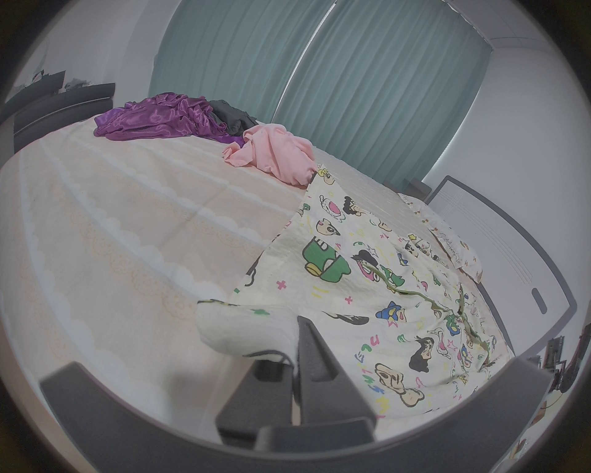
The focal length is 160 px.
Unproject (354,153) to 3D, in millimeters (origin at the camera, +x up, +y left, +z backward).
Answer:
(804, -577, -1378)

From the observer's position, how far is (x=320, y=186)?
0.31m

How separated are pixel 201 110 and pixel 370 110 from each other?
1454mm

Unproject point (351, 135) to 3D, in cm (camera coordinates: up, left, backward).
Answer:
(93.7, -53.6, -128.1)

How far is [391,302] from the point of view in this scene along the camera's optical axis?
0.16m

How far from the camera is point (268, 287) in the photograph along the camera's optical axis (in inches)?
4.61

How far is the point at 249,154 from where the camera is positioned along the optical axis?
0.946 feet

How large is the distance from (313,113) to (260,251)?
153.6cm

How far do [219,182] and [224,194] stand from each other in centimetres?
3.2

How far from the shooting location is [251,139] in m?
0.30

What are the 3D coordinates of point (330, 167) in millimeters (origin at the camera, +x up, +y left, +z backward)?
(306, -162, -666)

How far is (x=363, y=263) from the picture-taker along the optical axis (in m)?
0.19

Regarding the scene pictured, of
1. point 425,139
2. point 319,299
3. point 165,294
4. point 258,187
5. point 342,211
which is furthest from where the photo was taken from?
point 425,139

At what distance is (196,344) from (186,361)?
0.01 metres

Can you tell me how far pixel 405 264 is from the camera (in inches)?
9.40

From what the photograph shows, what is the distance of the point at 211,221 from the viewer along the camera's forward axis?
15.5cm

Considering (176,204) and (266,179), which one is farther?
(266,179)

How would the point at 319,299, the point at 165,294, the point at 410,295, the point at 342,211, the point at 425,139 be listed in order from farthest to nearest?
1. the point at 425,139
2. the point at 342,211
3. the point at 410,295
4. the point at 319,299
5. the point at 165,294

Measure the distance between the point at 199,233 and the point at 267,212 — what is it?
0.314 ft

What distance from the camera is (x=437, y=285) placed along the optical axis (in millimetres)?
240

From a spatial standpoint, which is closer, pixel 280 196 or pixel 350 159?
pixel 280 196

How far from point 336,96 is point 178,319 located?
5.498 ft

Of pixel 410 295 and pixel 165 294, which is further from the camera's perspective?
pixel 410 295
